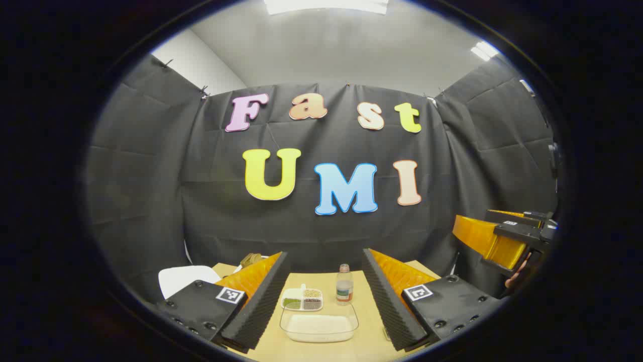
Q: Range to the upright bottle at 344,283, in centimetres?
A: Roughly 47.7 centimetres from the viewpoint.
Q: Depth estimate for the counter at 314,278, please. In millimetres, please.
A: It's about 729 millimetres away.
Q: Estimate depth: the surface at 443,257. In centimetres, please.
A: 62.3 centimetres from the camera.
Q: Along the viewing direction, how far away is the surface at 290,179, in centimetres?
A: About 91.4 centimetres from the camera.
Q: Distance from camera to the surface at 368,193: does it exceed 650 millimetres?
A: yes
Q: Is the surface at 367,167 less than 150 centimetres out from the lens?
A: yes
